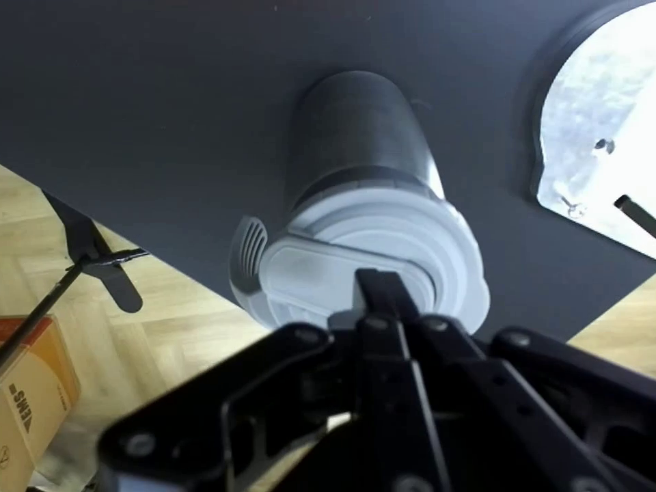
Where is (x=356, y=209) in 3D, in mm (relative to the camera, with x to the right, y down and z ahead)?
(11, -14, 196)

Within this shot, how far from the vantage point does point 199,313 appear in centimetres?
142.9

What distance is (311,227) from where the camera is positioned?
0.654 feet

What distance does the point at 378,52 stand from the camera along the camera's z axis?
0.39 m

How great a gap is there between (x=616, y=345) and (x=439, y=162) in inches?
51.53

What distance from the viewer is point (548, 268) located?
47.4 centimetres

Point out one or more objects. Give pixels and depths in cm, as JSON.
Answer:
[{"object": "elongated panel", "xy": [321, 273], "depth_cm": 20.2}]

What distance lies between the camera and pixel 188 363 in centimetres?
152.1

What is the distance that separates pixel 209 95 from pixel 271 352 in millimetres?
332

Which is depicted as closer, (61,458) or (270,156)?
(270,156)

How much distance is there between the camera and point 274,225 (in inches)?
17.93

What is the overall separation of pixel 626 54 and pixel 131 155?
386 mm

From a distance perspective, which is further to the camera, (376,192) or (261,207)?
(261,207)

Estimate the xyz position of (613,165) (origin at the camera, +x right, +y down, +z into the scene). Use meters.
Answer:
(0.220, -0.062, 0.408)

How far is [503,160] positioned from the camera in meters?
0.43

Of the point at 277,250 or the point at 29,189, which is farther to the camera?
the point at 29,189

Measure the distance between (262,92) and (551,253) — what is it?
11.47 inches

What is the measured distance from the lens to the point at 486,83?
39.7 centimetres
